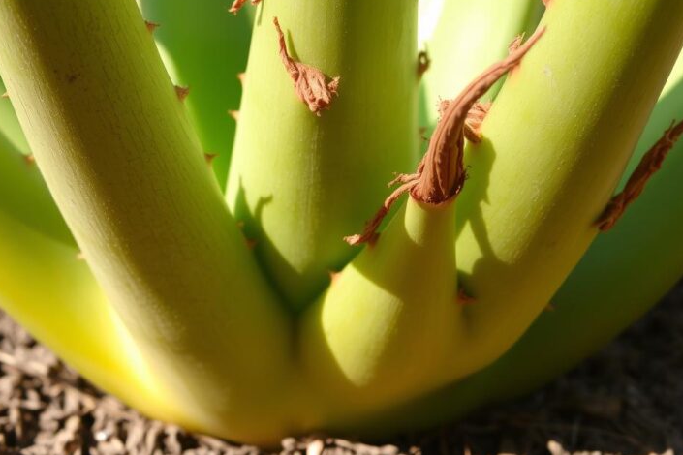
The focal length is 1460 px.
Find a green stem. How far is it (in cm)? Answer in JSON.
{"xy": [593, 281], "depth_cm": 43.2}
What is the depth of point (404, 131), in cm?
39.0
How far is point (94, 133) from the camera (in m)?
0.352
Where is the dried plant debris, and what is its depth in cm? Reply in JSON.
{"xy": [446, 146], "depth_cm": 33.7}
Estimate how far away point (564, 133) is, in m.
0.350
